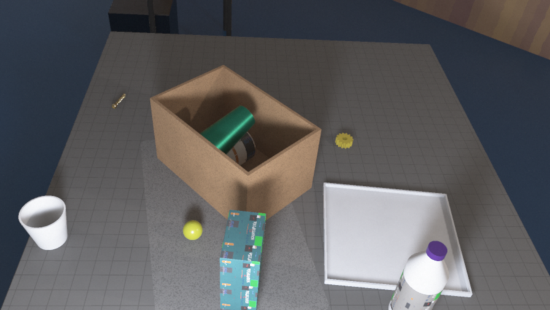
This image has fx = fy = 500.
Is the box at (242, 260) nearer to the camera than the gear at (344, 140), or the other way round?
That's the box.
From where this photo was taken, how far away is the cup at (44, 217)? Roughly is fine.
I'd say 966 millimeters.
Camera-to-tray at (386, 235) range? Roughly is fine.
The tray at (386, 235) sits about 1027 millimeters away.
Distance from camera: which is greater, the point at (534, 114) or the point at (394, 211)?
Looks like the point at (534, 114).
How far away from the viewer does the point at (185, 106) sit? Roughly is fine.
Maybe 1118 millimeters.
